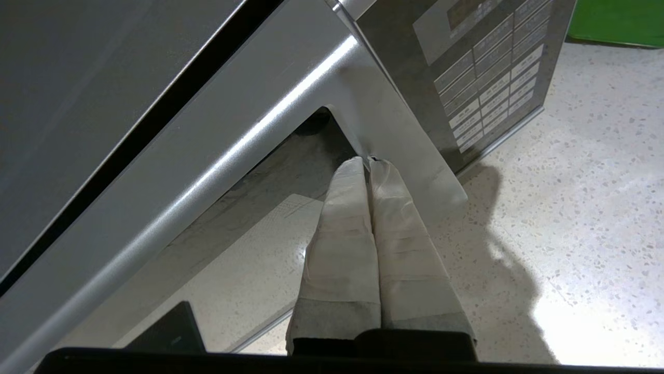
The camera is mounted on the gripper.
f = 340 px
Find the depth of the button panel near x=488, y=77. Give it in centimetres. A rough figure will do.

18 centimetres

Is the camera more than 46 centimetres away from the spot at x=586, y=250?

no

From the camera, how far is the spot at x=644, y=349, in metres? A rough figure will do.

0.25 metres

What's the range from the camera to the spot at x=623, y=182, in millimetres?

262 millimetres

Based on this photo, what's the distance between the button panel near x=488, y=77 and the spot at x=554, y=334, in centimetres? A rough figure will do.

22 centimetres

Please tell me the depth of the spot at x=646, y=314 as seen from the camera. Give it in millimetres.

247 millimetres

